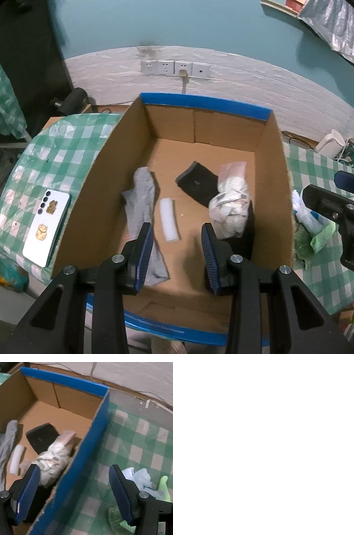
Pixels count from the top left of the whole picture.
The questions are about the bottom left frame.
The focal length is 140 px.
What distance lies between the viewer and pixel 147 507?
69mm

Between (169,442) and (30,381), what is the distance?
14.89 inches

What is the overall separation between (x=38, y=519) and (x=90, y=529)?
0.141 meters

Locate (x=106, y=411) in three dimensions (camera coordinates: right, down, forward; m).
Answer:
(0.037, -0.067, 0.246)

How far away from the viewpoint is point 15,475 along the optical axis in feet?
0.889

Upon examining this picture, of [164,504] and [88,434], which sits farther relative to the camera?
[88,434]

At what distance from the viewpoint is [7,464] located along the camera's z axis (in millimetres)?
280

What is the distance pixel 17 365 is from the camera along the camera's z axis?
2.685 feet

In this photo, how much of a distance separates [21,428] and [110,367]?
69.2cm

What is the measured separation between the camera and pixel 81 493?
255mm

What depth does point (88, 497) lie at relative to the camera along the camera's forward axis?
0.833 feet

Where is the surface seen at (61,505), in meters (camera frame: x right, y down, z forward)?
(-0.044, 0.110, 0.246)

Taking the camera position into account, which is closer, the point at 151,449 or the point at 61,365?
the point at 151,449

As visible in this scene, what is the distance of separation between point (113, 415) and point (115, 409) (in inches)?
0.77

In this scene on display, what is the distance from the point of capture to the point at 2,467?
0.266m

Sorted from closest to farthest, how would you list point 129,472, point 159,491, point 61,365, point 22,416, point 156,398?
point 159,491, point 129,472, point 22,416, point 156,398, point 61,365

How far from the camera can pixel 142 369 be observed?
66.7cm

